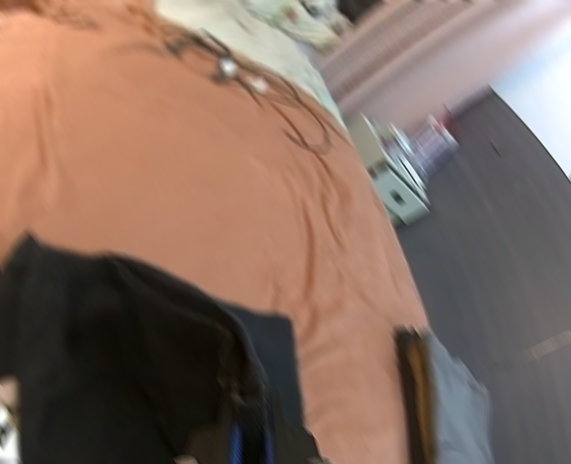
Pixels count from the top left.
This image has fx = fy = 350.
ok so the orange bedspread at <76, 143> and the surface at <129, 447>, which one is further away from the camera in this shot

The orange bedspread at <76, 143> is further.

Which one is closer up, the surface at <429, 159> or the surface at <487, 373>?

I'd say the surface at <487, 373>.

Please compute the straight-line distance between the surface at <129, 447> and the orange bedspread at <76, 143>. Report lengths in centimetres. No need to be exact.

Close to 29 centimeters.

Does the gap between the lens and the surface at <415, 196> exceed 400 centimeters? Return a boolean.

False

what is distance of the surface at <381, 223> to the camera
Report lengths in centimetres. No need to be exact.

The surface at <381, 223> sits about 74 centimeters away.

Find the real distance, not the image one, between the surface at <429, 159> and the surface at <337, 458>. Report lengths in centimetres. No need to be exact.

I get 164 centimeters.

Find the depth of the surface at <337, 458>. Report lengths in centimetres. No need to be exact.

Roughly 32 centimeters from the viewpoint.

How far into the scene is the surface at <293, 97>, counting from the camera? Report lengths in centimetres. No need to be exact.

That's 76 centimeters.

